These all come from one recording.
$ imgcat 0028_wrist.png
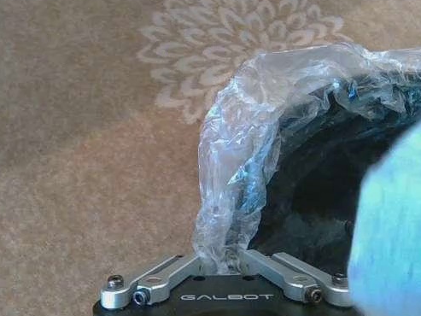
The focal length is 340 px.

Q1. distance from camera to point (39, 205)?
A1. 43.3 cm.

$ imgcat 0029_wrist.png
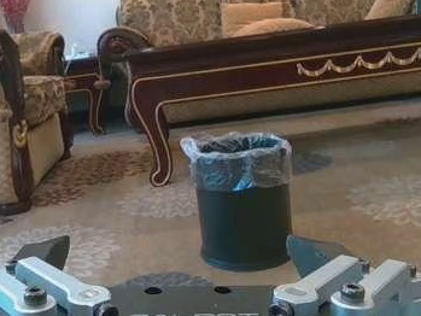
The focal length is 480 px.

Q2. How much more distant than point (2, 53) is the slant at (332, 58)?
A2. 27.0 cm.

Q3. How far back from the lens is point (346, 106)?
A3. 308.8 cm.

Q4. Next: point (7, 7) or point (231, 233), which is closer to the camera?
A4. Point (231, 233).

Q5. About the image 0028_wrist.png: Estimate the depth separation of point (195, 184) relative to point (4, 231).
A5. 8.3 cm.

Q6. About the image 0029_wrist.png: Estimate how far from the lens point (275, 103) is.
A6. 299.1 cm.

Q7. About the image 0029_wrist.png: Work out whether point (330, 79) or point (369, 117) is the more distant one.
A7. Point (369, 117).

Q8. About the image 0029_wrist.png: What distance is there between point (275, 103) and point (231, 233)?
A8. 201.3 cm.

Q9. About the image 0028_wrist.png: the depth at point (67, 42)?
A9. 56.1 cm.

